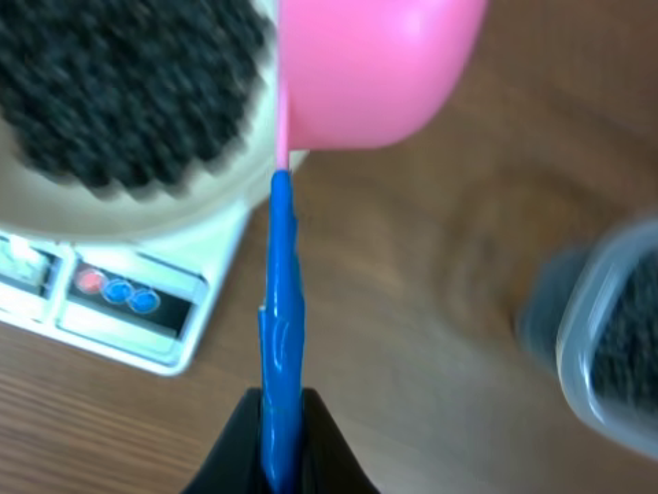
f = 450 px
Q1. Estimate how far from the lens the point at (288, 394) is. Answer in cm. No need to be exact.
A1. 7 centimetres.

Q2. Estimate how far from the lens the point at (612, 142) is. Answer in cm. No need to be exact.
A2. 31 centimetres.

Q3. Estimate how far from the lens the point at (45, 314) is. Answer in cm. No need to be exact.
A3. 22 centimetres.

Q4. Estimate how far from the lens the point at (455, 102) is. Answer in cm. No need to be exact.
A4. 28 centimetres.

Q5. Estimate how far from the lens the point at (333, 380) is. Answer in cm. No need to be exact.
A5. 28 centimetres.

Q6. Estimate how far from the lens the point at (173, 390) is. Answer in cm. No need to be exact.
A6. 26 centimetres.

